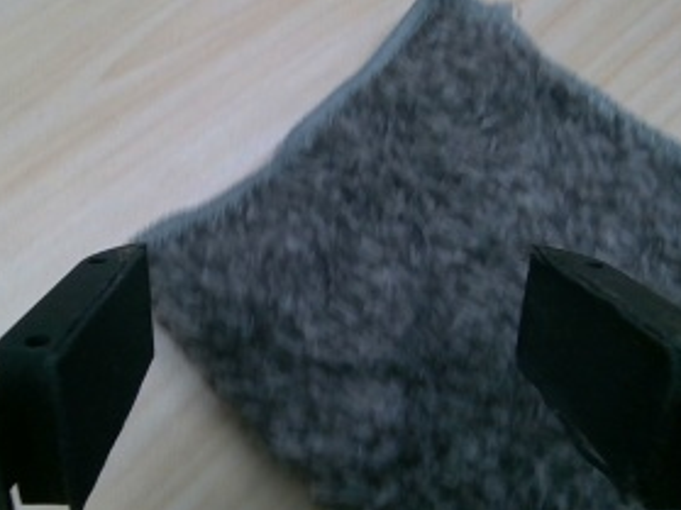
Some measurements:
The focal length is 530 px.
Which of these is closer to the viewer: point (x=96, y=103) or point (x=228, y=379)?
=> point (x=228, y=379)
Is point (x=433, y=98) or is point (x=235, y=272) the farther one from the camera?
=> point (x=433, y=98)
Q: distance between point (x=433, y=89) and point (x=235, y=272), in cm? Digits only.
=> 8.3
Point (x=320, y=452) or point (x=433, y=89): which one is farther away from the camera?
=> point (x=433, y=89)
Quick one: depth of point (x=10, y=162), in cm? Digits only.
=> 14.7
